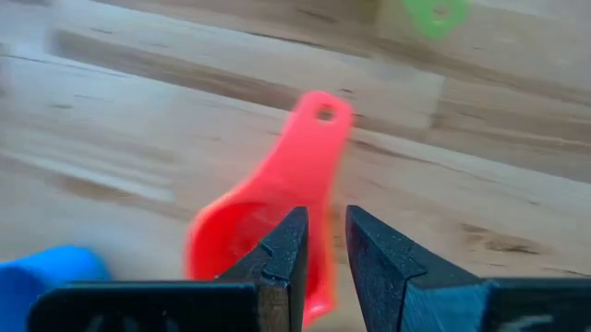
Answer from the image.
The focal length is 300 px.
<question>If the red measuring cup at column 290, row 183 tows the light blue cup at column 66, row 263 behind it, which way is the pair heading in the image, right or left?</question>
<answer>Right.</answer>
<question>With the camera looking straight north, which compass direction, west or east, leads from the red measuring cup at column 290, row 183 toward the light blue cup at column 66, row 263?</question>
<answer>West.</answer>
